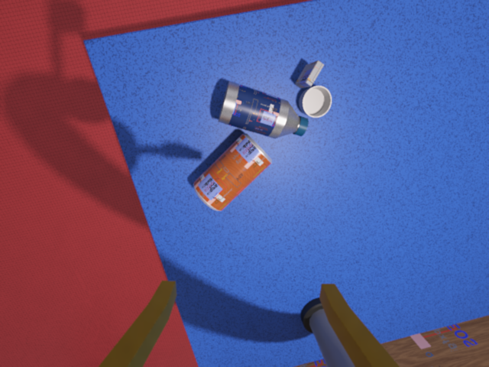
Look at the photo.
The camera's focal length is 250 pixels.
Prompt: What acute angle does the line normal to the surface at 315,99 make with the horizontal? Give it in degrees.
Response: 90°

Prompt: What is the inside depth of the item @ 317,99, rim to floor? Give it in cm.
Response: 2 cm

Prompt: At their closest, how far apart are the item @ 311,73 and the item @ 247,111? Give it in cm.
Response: 3 cm

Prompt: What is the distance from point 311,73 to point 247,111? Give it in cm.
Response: 11 cm

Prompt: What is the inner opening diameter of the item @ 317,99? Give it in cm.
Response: 5 cm

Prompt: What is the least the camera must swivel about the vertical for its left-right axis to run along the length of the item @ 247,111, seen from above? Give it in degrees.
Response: 17°

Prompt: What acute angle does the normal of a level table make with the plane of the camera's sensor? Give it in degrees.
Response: 70°

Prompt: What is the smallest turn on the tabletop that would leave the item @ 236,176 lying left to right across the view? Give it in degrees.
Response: 44°

